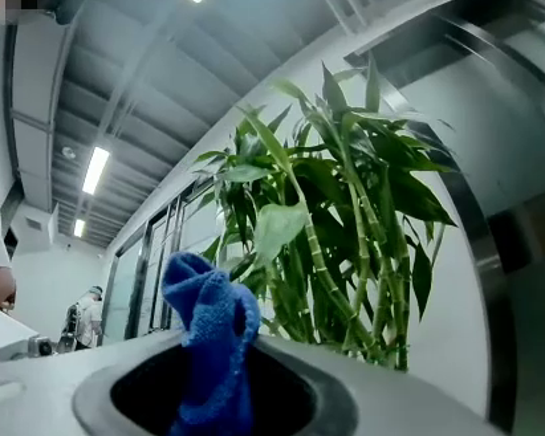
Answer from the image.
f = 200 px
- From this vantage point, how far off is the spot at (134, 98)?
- 171 cm
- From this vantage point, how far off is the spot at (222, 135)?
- 196 cm
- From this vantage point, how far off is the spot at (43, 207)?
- 240 cm
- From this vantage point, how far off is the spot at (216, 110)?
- 212 cm
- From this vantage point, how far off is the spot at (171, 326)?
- 139 cm
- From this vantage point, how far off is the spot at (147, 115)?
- 197 cm
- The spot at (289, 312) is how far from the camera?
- 31 cm
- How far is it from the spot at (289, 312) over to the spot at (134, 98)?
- 255 cm
